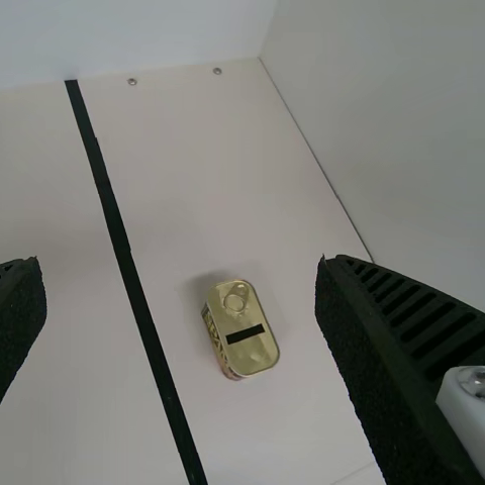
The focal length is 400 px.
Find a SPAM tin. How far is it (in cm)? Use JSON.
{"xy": [240, 328], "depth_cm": 41.5}
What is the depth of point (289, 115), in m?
0.628
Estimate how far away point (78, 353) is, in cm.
42.1
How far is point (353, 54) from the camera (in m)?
0.483
